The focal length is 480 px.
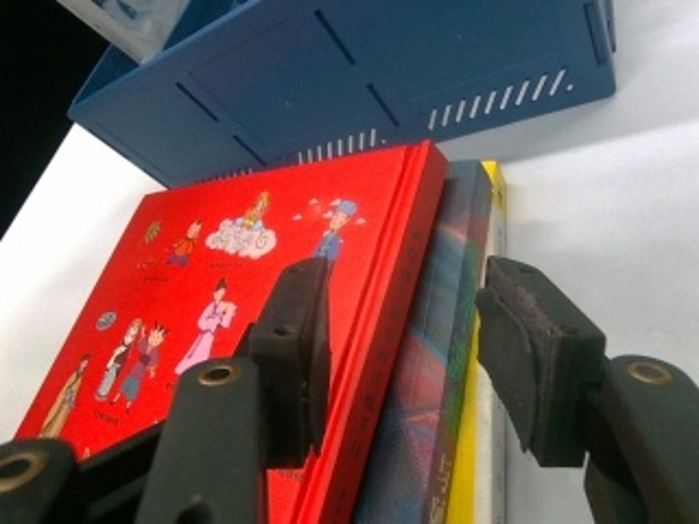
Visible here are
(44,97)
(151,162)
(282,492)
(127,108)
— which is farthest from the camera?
(44,97)

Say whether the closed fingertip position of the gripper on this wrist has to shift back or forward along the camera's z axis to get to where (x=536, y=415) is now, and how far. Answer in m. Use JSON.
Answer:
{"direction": "back", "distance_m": 0.040}

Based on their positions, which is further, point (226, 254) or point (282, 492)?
point (226, 254)

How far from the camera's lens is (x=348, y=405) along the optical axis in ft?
0.374

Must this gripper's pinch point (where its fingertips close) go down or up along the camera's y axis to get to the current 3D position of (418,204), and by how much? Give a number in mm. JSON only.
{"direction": "up", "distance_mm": 23}

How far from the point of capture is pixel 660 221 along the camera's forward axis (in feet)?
0.459

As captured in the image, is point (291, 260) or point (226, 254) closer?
point (291, 260)

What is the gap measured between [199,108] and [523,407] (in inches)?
8.07

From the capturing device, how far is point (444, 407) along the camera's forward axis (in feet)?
0.394

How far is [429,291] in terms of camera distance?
135 mm

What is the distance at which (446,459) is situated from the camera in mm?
119

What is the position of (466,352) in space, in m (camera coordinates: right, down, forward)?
(0.033, 0.025, 0.132)

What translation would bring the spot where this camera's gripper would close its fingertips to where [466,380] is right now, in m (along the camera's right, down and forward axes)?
(0.020, 0.026, 0.019)

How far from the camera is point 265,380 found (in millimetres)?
70

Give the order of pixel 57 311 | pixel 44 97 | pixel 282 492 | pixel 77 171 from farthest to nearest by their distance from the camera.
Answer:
pixel 44 97, pixel 77 171, pixel 57 311, pixel 282 492

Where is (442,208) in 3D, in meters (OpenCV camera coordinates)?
(0.029, -0.017, 0.148)

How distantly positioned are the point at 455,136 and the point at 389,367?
4.79 inches

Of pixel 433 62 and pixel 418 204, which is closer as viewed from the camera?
pixel 418 204

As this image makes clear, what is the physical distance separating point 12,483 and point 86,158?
21.02 inches

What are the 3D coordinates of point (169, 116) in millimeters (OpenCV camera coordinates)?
(-89, -72, 238)

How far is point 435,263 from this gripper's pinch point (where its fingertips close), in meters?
0.031

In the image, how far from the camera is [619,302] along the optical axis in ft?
0.445

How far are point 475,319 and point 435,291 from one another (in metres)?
0.015

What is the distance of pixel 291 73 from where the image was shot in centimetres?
19.6

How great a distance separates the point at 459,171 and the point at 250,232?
77 mm

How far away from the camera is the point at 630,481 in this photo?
60mm
